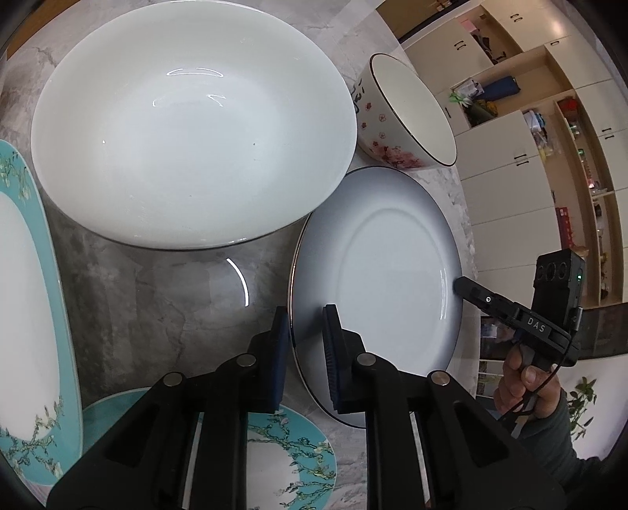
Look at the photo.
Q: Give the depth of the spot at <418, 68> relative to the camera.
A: Roughly 6.3 feet.
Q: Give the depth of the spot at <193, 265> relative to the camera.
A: Roughly 0.4 feet.
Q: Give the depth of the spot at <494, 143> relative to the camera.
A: Roughly 5.0 feet.
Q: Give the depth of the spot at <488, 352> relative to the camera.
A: Roughly 5.7 feet.
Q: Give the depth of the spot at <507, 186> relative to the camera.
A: Roughly 5.0 feet.
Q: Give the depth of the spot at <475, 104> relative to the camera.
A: Roughly 5.2 feet.
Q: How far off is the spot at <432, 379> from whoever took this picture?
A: Roughly 0.2 feet.
